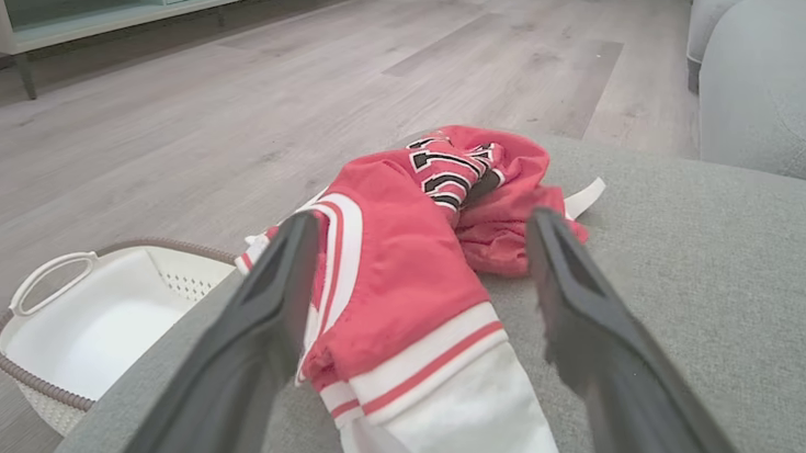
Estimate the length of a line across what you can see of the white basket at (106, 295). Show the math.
Actual size ~ 23.9 cm
Edge pixels: (18, 383), (163, 240)
Size in pixels = sqrt((163 - 18)**2 + (383 - 240)**2) = 204 px
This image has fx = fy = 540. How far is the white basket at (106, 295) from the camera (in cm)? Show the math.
Depth = focal length * actual size / size in pixels = 540 * 23.9 / 204 = 63.3 cm
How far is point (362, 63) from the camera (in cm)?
196.6
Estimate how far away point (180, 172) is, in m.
1.211
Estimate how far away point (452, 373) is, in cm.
19.3
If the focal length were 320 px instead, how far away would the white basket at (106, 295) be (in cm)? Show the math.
Depth = focal length * actual size / size in pixels = 320 * 23.9 / 204 = 37.5 cm
